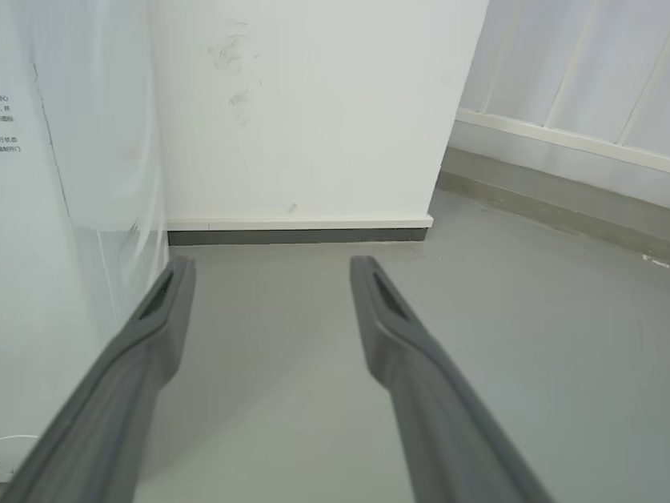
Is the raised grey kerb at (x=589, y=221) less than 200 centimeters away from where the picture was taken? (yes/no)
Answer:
yes
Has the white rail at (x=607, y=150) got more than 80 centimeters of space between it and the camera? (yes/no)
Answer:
yes
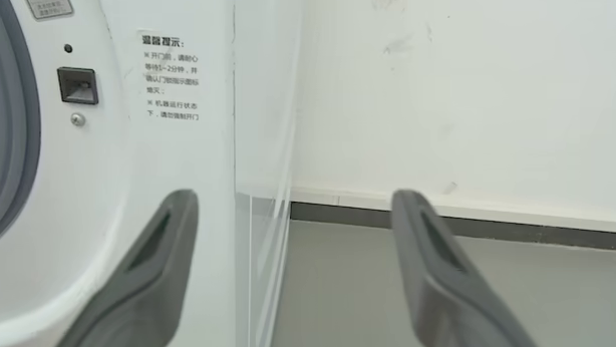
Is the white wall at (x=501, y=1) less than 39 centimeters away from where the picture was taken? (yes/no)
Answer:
no
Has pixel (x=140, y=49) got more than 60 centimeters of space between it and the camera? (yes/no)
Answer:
no
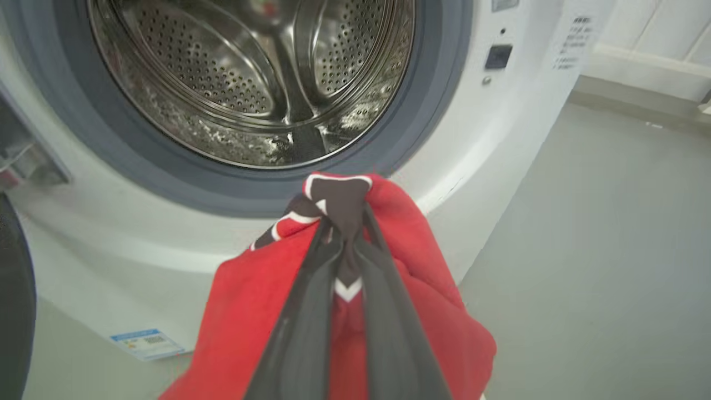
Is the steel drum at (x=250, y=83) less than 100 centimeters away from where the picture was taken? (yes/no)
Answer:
yes
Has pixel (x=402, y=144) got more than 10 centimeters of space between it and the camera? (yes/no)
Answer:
yes
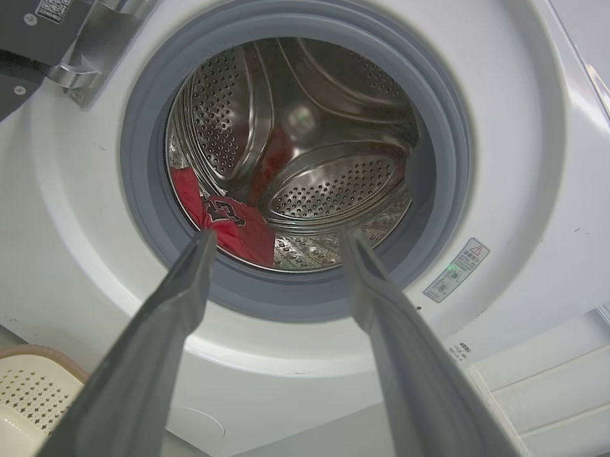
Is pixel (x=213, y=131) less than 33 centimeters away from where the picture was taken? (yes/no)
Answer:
no
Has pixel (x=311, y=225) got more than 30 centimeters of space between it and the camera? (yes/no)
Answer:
yes
